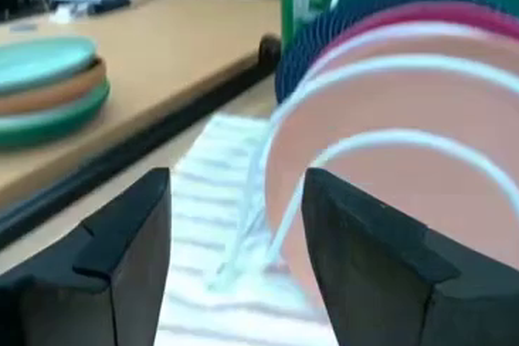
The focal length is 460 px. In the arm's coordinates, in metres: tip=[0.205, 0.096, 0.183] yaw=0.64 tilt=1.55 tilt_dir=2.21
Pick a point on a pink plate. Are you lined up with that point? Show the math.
Pink plate: pixel (447, 182)
Spot straight below the gripper: below the image
Gap right in the image ~ 0.120 m
Gap up in the image ~ 0.116 m
Image right, in the arm's axes = (cos(yaw), sin(yaw)) = (cos(0.64), sin(0.64)) = (0.802, 0.597)
Image up, in the arm's axes = (-sin(yaw), cos(yaw)) = (-0.597, 0.802)
Move = gap right * image right + gap up * image up = 0.120 * (0.802, 0.597) + 0.116 * (-0.597, 0.802) = (0.027, 0.165) m
New position = tip + move = (0.205, 0.096) + (0.027, 0.165) = (0.232, 0.261) m
Length of the move = sqrt(0.027**2 + 0.165**2) = 0.167 m
Lined up (within 0.02 m)? 0.167 >= 0.02, so no
